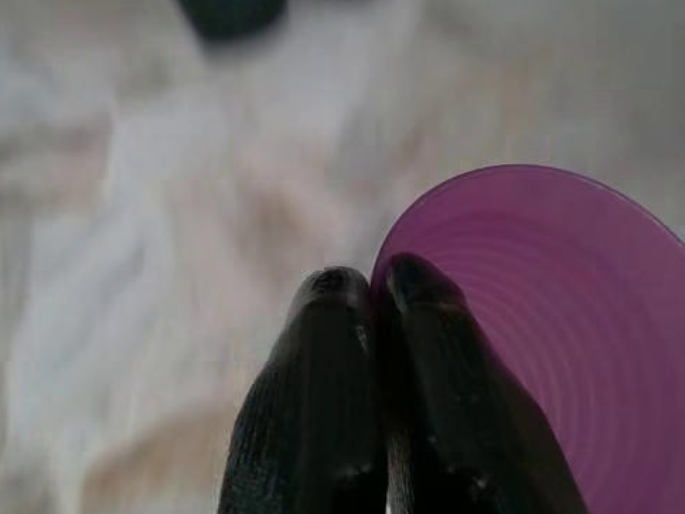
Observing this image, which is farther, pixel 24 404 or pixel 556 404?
pixel 24 404

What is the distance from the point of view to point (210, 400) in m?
0.820

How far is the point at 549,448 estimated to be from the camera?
6.1cm

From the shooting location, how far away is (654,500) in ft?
0.352

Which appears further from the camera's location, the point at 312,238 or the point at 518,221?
the point at 312,238

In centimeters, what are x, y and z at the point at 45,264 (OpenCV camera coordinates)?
(-51.0, 1.2, 96.4)

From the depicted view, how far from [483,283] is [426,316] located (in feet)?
0.209

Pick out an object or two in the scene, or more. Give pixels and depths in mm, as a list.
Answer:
- purple cup (579, 361): 131 mm

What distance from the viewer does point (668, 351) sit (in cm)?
11.4

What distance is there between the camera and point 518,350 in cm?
13.6

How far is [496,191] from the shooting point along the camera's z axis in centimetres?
12.4

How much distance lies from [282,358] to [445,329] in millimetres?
20

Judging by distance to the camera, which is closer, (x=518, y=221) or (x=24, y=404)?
(x=518, y=221)

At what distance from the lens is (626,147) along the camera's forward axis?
2.967 ft

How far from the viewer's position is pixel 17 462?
0.820 m

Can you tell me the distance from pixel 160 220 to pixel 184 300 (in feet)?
0.555

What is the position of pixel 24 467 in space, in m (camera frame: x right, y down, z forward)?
(-0.462, 0.307, 0.817)
